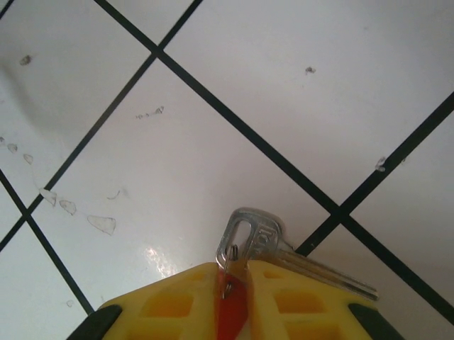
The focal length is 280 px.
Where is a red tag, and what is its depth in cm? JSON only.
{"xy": [232, 314], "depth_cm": 10.1}
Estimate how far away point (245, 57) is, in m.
0.109
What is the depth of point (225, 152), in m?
0.107
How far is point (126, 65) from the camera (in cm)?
12.6
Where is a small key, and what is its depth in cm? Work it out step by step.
Position in the image: (265, 244)
Edges: (224, 233), (378, 299)
Size in pixels = √((378 − 224)² + (299 − 233)²) = 168 px
True size ≈ 5.4 cm
Depth = focal length × true size ÷ size in pixels = 280 × 5.4 ÷ 168 = 9.0 cm
